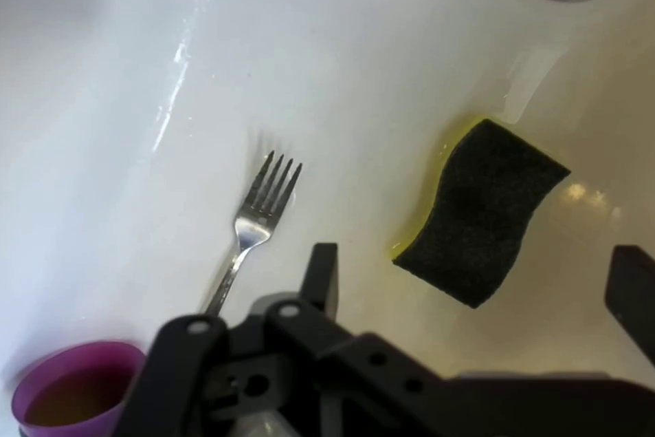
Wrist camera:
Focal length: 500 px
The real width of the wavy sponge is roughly 0.070 metres.
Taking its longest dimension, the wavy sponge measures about 0.115 metres.
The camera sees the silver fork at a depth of 0.343 metres.
